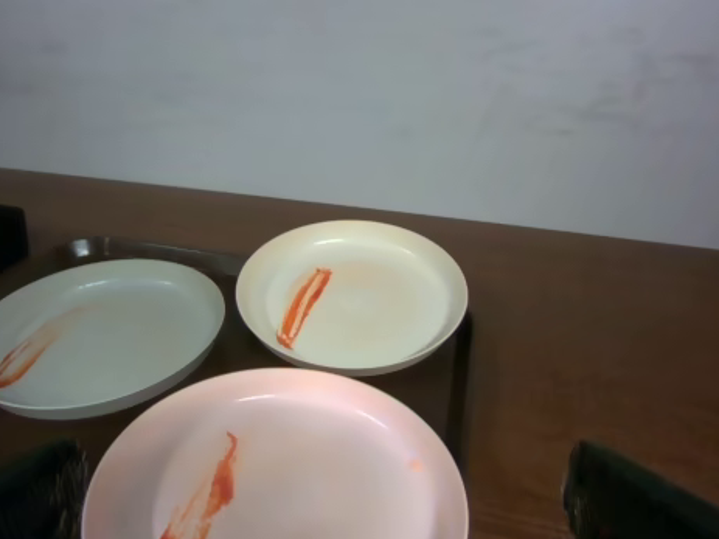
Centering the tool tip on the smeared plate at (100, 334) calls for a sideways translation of 17.7 centimetres left.
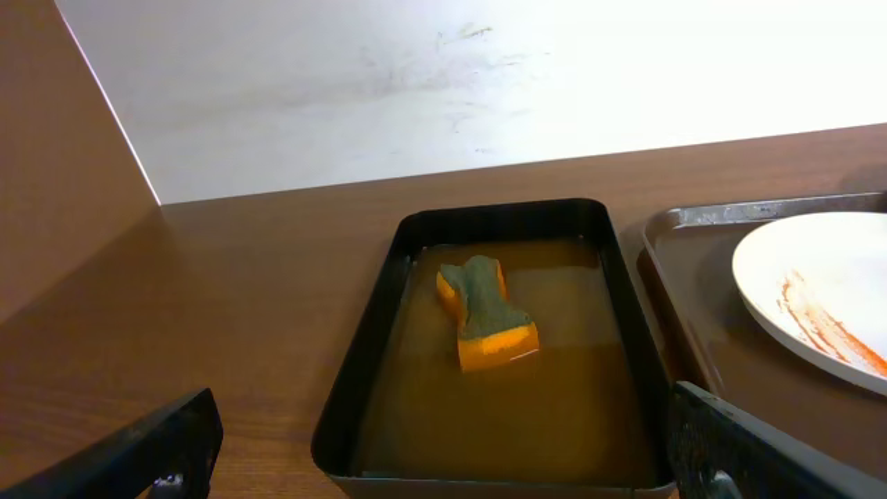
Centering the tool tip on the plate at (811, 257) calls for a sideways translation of 28.7 centimetres right.
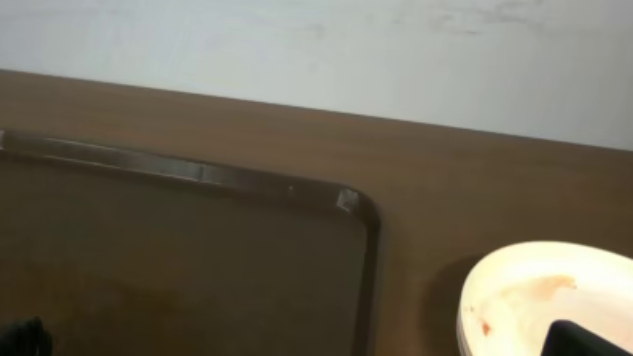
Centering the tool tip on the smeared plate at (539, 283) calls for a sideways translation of 16.6 centimetres right.
